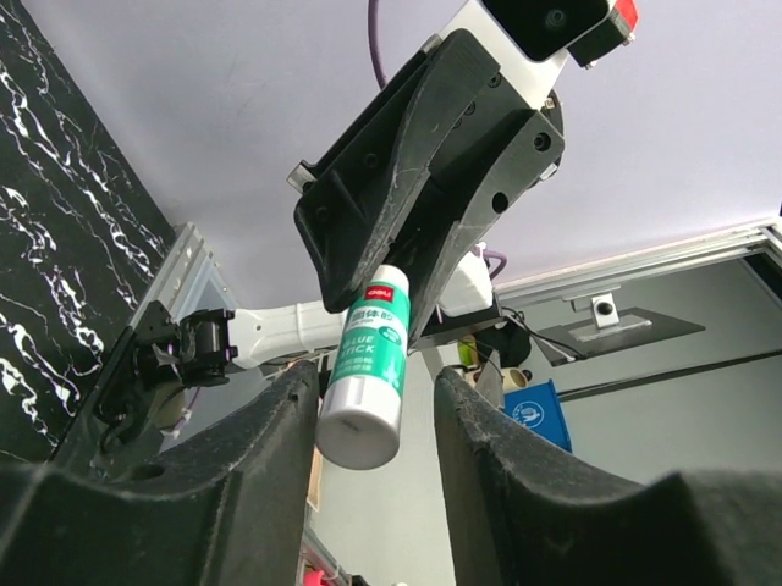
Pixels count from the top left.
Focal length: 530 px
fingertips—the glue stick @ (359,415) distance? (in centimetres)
3.2 cm
